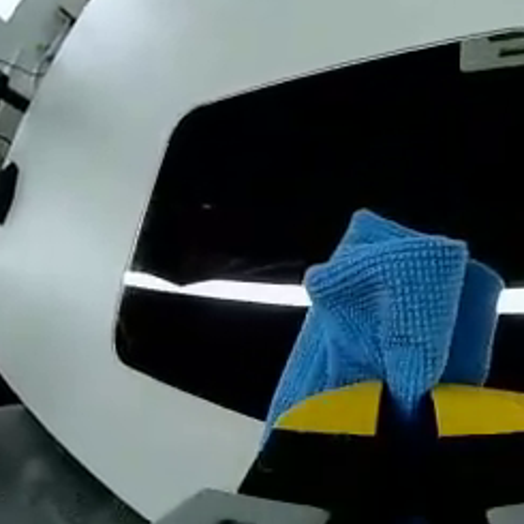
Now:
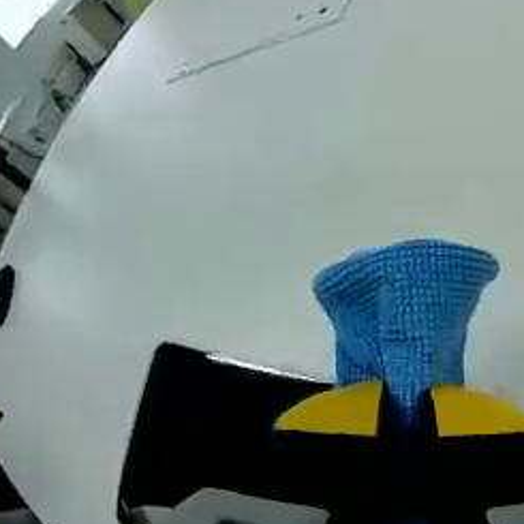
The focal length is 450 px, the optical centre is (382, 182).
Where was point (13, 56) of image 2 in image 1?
[6, 28]
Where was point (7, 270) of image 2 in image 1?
[10, 168]
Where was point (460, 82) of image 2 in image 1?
out of view
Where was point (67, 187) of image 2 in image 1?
[73, 72]
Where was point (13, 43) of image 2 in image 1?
[5, 16]
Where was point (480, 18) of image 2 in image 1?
out of view
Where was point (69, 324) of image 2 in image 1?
[74, 172]
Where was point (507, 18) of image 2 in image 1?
out of view
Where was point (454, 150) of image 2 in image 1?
out of view
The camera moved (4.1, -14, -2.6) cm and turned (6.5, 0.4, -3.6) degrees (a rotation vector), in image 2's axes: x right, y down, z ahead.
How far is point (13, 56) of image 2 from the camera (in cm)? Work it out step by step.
Same point in image 1: (6, 28)
Lens distortion: too large to triangulate
Depth by eye: about 349.6 cm
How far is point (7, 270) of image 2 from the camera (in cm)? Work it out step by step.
Same point in image 1: (10, 168)
Lens distortion: too large to triangulate
Depth by eye: about 52.6 cm
